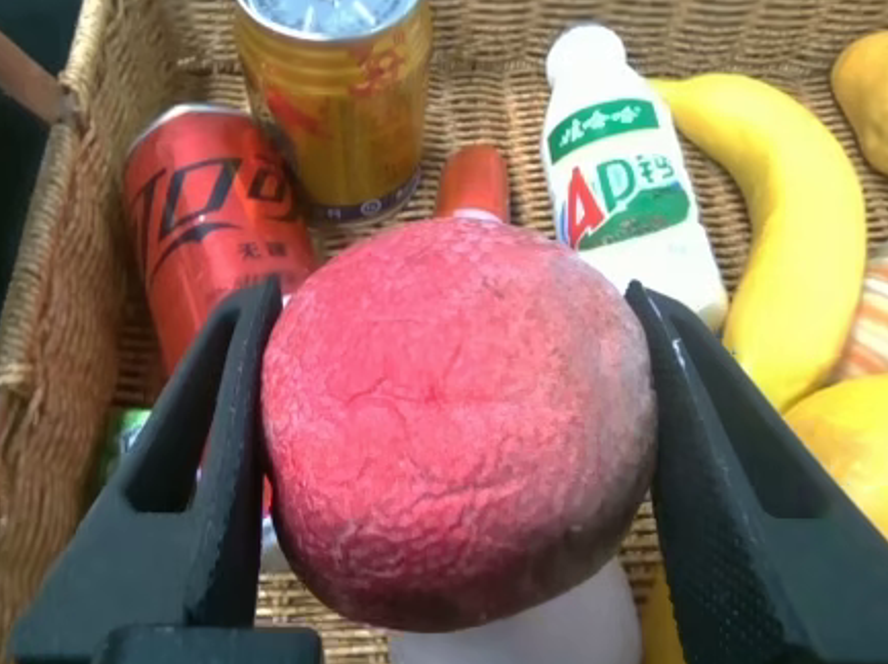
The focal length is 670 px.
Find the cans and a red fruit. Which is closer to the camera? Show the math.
Cans: at (240, 205), depth ≈ 21.0 cm
Red fruit: at (454, 443), depth ≈ 9.0 cm
Comparison: 9.0 < 21.0
Closer to the camera: red fruit
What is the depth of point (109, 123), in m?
0.238
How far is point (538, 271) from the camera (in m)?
0.105
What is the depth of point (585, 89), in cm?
25.8
